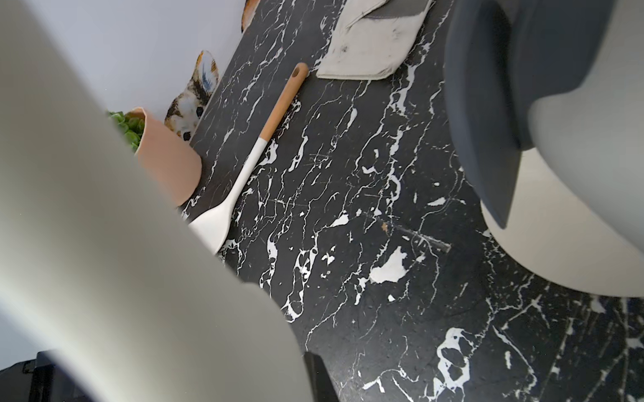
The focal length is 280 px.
far object the surface at (363, 142) vs the surface at (296, 28): The surface at (296, 28)
the surface at (388, 87) depth: 35 centimeters
depth order the surface at (618, 368) vs the surface at (389, 47) - farther: The surface at (389, 47)
less depth (the surface at (401, 386) vs the surface at (141, 101)): The surface at (401, 386)
the surface at (388, 87) → the surface at (618, 368) length: 30 centimeters
